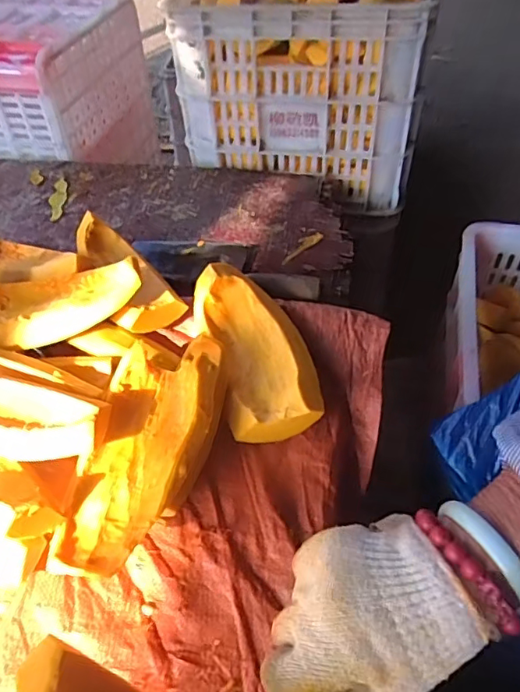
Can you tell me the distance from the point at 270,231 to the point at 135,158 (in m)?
0.478

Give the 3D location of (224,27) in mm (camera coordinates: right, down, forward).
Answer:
(-46, -414, 714)

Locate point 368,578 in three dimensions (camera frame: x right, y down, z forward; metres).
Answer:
(0.060, 0.130, 0.304)

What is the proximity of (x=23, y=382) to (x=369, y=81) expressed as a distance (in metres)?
0.565

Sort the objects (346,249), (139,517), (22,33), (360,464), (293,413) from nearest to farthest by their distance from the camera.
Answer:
(139,517) → (293,413) → (360,464) → (346,249) → (22,33)

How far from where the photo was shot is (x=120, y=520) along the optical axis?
1.329ft

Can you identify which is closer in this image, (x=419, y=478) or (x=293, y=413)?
(x=293, y=413)

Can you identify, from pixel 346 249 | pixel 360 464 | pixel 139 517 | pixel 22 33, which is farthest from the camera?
pixel 22 33

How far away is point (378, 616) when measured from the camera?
0.290 m

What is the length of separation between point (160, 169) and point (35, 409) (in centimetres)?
47.9

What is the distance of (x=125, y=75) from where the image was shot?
1023mm

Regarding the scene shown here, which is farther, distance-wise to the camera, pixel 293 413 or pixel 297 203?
pixel 297 203

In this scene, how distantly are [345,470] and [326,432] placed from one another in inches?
1.61

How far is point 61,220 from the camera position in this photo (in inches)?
29.02

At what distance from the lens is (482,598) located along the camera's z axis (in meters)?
0.292

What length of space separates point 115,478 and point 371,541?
0.205 metres

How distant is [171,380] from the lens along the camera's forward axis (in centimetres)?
48.0

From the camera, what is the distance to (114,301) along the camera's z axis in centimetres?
53.7

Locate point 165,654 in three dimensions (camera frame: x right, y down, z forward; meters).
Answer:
(-0.068, 0.222, 0.384)

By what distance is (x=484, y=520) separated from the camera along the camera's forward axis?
0.313 meters

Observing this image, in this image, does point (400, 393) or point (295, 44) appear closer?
point (295, 44)

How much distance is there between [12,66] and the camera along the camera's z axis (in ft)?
2.558

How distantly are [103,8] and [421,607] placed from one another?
985 mm
